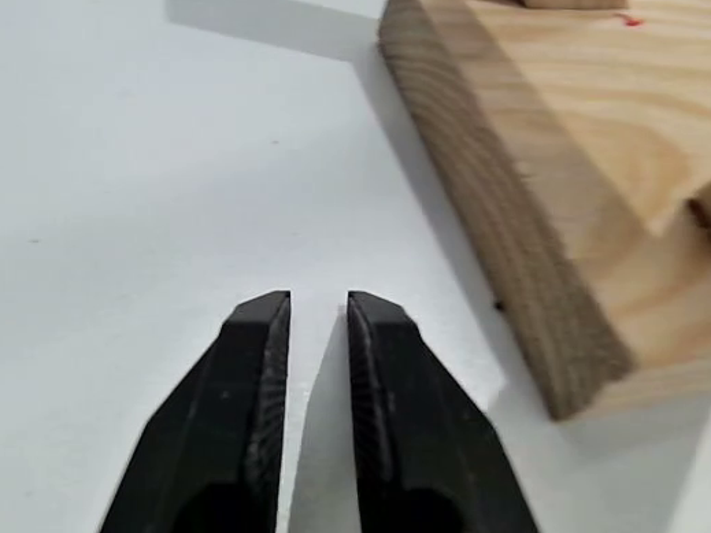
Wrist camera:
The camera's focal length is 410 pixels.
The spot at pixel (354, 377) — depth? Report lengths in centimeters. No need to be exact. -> 9 centimeters.
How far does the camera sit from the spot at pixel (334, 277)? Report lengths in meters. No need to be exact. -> 0.11 meters.
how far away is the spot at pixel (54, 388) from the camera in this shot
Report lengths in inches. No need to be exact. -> 3 inches.
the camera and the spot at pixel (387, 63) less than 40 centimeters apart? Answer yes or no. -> Yes.
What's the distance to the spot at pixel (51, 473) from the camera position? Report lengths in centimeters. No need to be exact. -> 8 centimeters.
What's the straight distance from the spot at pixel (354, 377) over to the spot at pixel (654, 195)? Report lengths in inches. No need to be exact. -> 3 inches.
